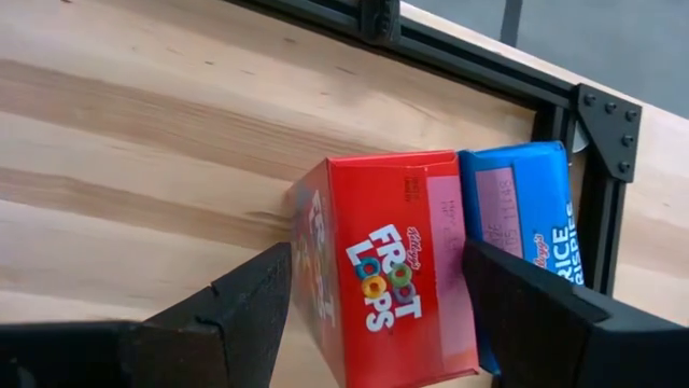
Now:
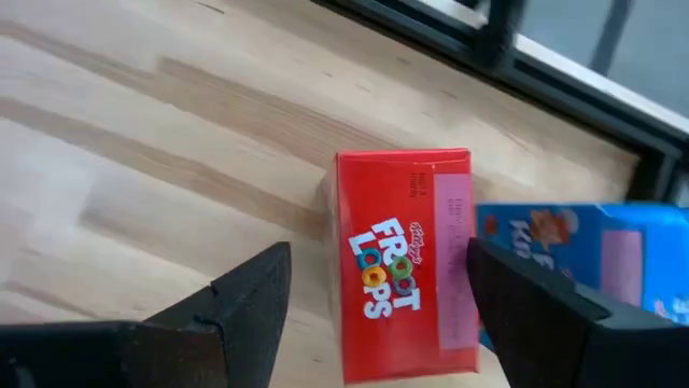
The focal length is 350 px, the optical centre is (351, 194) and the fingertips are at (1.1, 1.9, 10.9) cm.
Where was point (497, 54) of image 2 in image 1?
[383, 23]
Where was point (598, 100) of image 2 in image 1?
[488, 60]
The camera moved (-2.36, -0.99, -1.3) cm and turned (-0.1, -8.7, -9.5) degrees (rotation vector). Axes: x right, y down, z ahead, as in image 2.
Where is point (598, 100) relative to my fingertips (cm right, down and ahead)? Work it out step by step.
In image 1: (488, 60)
Lens distortion: small
Corrected for the turn = (488, 60) rotated by (0.1, 8.7, 9.5) degrees = (576, 79)
Parallax in x = 576 − 598 = -22 px
Pixels from centre = 576 − 351 = 225 px
Depth = (focal length × move right − pixels from centre × move ahead) ÷ parallax = (350 × (-2.36) − 225 × (-1.3)) ÷ (-22) = (-826 − (-292.5)) ÷ (-22) = -533.5 ÷ (-22) = 24.2 cm
Right of the camera ≈ 17.2 cm
Down from the camera ≈ -6.6 cm
Offset = (right, down, depth) − fingertips = (17.2, -6.6, 24.2) − (1.1, 1.9, 10.9) = (16.1, -8.5, 13.3) cm
Between the fingers? no
